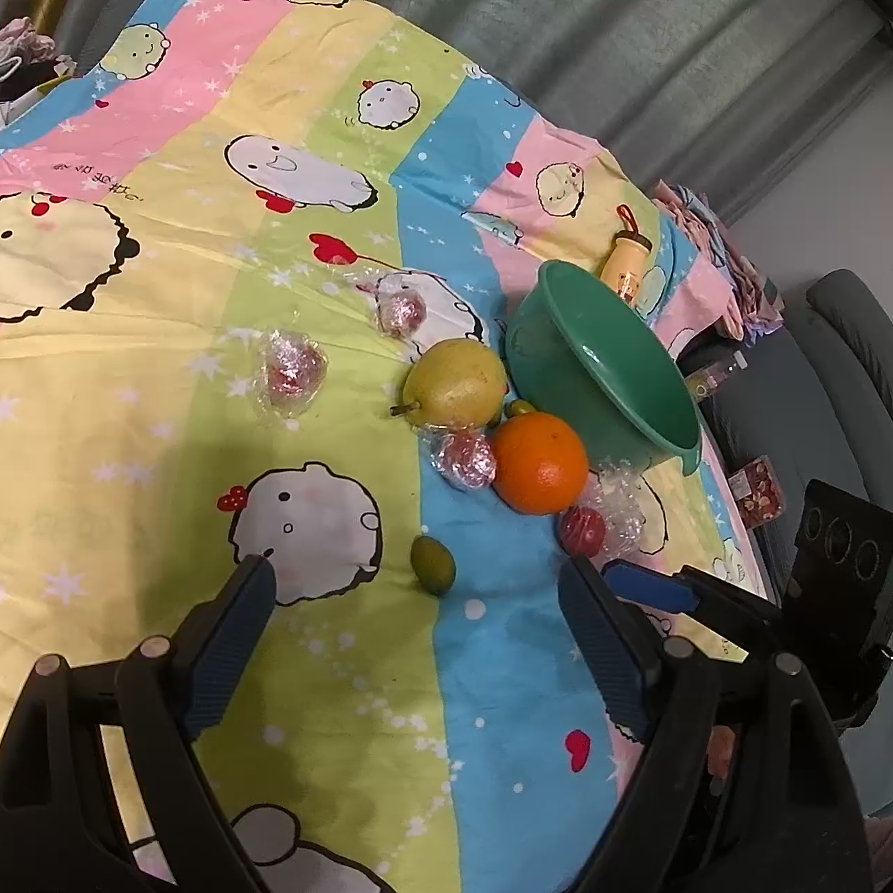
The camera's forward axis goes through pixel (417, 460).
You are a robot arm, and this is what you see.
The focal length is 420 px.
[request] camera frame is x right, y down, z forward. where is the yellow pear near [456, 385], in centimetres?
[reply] (1.8, -3.4, 22.2)
